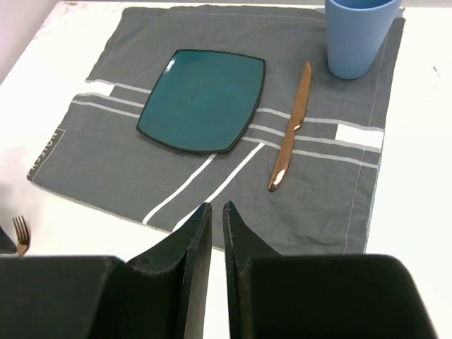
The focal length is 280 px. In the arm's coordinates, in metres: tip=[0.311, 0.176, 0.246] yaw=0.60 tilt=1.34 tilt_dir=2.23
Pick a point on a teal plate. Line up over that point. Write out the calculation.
Teal plate: pixel (201, 105)
Going straight down, the gripper lands at: (269, 264)
Offset right in the image ≈ -0.084 m
Offset up in the image ≈ 0.237 m
Image right, in the arm's axes = (cos(yaw), sin(yaw)) = (cos(0.60), sin(0.60)) = (0.825, 0.565)
Image up, in the arm's axes = (-sin(yaw), cos(yaw)) = (-0.565, 0.825)
Move = offset right · image right + offset up · image up = -0.084 · (0.825, 0.565) + 0.237 · (-0.565, 0.825) = (-0.203, 0.148) m
Target = tip + move = (0.311, 0.176) + (-0.203, 0.148) = (0.108, 0.324) m
Distance to move = √((-0.203)² + 0.148²) = 0.251 m
Lined up before moving (within 0.02 m)? 0.251 ≥ 0.02, so no
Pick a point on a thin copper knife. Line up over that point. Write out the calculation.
Thin copper knife: pixel (299, 111)
Going straight down, the gripper lands at: (269, 264)
Offset right in the image ≈ 0.060 m
Offset up in the image ≈ 0.201 m
Image right, in the arm's axes = (cos(yaw), sin(yaw)) = (cos(0.60), sin(0.60)) = (0.825, 0.565)
Image up, in the arm's axes = (-sin(yaw), cos(yaw)) = (-0.565, 0.825)
Move = offset right · image right + offset up · image up = 0.060 · (0.825, 0.565) + 0.201 · (-0.565, 0.825) = (-0.064, 0.200) m
Target = tip + move = (0.311, 0.176) + (-0.064, 0.200) = (0.247, 0.376) m
Distance to move = √((-0.064)² + 0.200²) = 0.210 m
Lined up before moving (within 0.02 m)? 0.210 ≥ 0.02, so no
